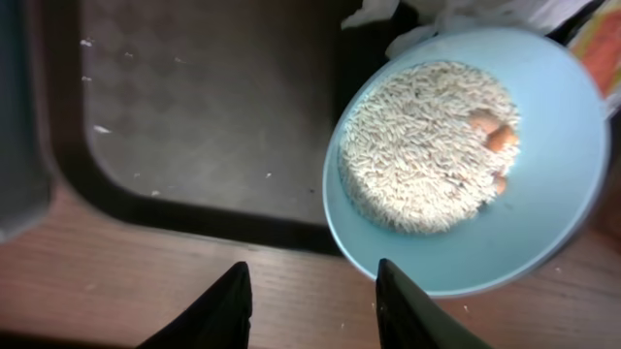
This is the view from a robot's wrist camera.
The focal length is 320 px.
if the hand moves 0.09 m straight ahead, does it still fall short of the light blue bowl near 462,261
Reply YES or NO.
NO

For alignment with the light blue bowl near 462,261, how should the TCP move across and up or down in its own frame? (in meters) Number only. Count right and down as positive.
[+0.082, +0.041]

